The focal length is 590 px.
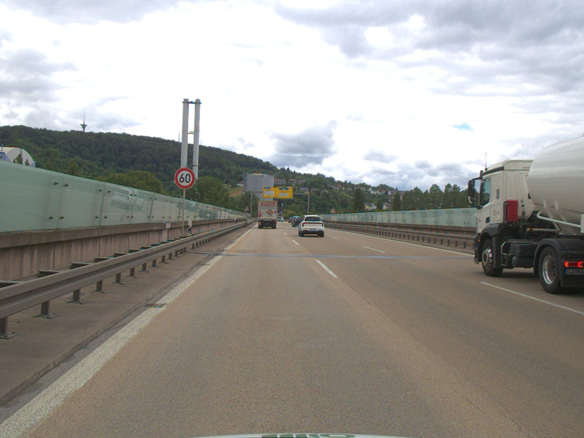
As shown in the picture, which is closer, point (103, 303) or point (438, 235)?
point (103, 303)

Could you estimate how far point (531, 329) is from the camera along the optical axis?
851cm

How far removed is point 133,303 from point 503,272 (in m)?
10.0

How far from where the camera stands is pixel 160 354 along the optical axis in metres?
6.56

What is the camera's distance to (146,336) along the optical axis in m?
7.55

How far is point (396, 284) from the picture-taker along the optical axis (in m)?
13.9

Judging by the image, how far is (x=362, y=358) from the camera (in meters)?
6.52

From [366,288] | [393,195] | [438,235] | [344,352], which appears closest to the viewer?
[344,352]

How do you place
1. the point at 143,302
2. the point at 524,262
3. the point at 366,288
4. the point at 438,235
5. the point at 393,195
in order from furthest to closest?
the point at 393,195, the point at 438,235, the point at 524,262, the point at 366,288, the point at 143,302

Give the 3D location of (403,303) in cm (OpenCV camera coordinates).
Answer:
(204, 148, 1083)

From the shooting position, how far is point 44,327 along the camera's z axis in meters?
7.34

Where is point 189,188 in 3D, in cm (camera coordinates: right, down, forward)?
(-374, -105, 2138)

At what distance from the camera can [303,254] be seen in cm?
2415

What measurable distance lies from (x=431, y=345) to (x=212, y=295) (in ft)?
17.7

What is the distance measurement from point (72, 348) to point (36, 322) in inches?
57.7

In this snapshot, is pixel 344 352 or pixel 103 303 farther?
pixel 103 303

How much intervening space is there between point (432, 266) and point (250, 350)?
1326cm

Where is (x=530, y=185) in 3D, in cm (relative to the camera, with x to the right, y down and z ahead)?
(570, -76, 1426)

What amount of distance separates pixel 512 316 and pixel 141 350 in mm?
6069

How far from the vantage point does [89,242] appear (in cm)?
1302

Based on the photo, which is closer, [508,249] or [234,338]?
[234,338]

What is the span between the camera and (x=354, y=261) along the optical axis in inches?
824

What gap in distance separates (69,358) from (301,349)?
2.58m
